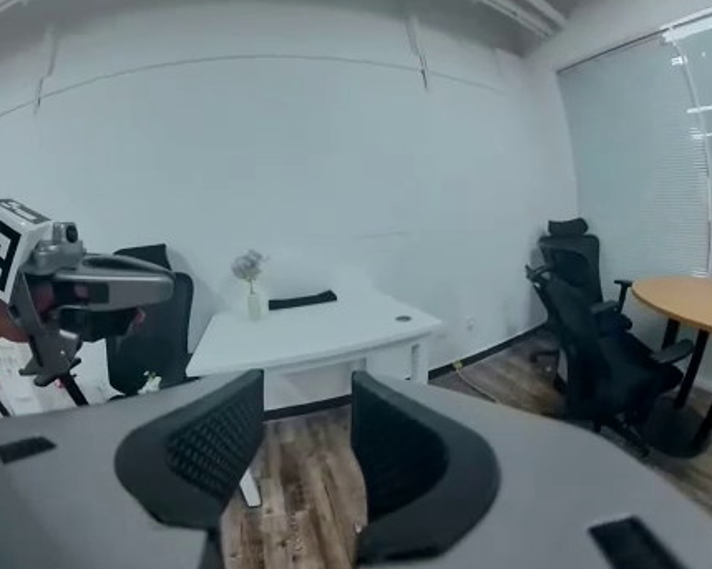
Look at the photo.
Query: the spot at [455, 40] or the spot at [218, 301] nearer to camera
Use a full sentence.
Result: Checking the spot at [455, 40] against the spot at [218, 301], the one with less depth is the spot at [218, 301].
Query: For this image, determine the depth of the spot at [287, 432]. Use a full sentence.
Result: The photo places the spot at [287, 432] at a depth of 1.31 m.
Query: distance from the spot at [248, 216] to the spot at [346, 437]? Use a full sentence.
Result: Between the spot at [248, 216] and the spot at [346, 437], the distance is 1.29 m.
